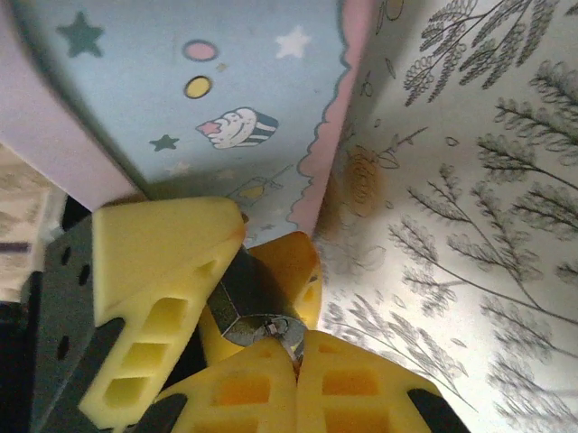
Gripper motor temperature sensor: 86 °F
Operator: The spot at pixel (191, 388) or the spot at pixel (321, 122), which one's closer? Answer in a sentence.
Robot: I'd say the spot at pixel (191, 388).
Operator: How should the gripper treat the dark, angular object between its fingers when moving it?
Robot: Keep a firm, steady grip on its flat sides and lift it clear of nearby things before moving it sideways.
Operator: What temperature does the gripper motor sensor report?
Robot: The gripper motor sensor reports 86 °F.
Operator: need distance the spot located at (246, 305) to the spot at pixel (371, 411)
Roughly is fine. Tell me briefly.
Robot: Close to 4cm.
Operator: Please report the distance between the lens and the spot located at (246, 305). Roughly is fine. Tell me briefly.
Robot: Close to 9cm.
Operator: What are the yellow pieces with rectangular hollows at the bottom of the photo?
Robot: They are the fingers of the gripper.
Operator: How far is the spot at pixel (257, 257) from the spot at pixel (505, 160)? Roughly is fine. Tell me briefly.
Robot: Best guess: 7cm.
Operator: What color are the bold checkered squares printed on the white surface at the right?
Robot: There are no checkered squares there; the white surface is printed with dark, leafy plant sprigs.
